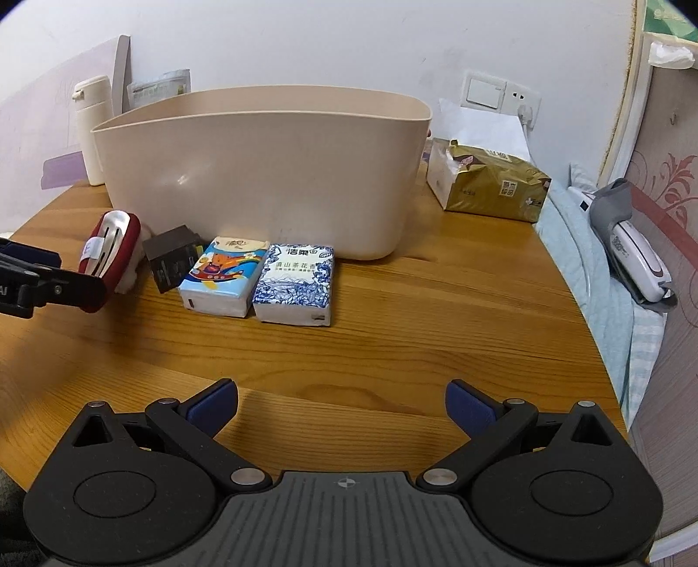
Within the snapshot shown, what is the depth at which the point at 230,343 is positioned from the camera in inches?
7.66

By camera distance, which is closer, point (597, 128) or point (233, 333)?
point (233, 333)

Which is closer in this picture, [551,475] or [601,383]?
[551,475]

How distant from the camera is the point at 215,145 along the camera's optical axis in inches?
7.25

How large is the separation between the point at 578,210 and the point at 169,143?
50.6 cm

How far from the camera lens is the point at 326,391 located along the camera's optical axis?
0.176 metres

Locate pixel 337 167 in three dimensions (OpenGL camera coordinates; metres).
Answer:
(-0.005, 0.089, -0.194)

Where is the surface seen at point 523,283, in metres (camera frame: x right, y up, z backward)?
(0.161, 0.021, -0.264)

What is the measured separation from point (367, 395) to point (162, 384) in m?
0.120

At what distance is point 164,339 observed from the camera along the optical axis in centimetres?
19.2

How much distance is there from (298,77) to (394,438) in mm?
691

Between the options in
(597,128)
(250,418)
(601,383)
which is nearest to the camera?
(250,418)

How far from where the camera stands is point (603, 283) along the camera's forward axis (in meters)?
0.354

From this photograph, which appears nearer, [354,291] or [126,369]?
[126,369]

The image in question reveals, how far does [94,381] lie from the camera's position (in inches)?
6.29

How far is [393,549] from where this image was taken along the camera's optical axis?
39 millimetres

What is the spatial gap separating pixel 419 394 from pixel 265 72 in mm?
699

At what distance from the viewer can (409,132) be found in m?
0.179

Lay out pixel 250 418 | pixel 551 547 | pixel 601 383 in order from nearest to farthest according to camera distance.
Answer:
1. pixel 551 547
2. pixel 250 418
3. pixel 601 383

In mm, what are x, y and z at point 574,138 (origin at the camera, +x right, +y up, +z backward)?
(531, 390, -540)

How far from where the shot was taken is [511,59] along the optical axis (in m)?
0.460

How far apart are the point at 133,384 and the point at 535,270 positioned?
349mm

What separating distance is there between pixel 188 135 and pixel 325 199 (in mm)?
107
